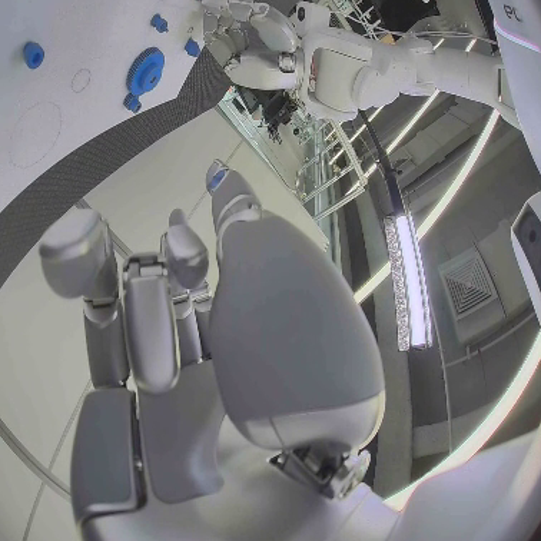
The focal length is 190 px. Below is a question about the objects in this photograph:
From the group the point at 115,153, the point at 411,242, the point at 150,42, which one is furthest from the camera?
the point at 411,242

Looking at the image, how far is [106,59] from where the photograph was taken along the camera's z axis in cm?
9.9

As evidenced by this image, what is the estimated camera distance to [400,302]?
0.565 metres

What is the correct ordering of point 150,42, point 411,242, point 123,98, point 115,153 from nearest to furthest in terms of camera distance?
point 150,42 → point 123,98 → point 115,153 → point 411,242

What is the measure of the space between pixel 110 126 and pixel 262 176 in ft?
3.844

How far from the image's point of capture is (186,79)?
0.296 metres

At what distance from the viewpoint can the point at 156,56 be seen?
155mm

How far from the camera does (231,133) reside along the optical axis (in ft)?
4.105

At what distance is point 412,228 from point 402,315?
24.0 cm

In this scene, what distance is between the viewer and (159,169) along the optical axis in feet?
2.836

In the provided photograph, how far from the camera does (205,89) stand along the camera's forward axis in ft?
1.411

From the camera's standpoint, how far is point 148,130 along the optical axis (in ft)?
1.055

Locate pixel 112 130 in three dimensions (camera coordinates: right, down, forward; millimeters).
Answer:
(-245, -174, 204)

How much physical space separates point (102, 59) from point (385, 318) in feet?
8.974

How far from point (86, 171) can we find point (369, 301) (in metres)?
2.734

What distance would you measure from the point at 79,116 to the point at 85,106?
0.012 metres

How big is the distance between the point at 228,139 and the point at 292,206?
2.005 ft

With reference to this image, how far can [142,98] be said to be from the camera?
0.211 metres

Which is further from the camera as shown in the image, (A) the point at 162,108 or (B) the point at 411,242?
(B) the point at 411,242

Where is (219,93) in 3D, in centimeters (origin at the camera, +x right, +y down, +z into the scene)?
(-17.1, -52.0, 57.3)

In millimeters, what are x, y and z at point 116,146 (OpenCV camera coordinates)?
(-275, -177, 247)

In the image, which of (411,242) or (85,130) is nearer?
(85,130)
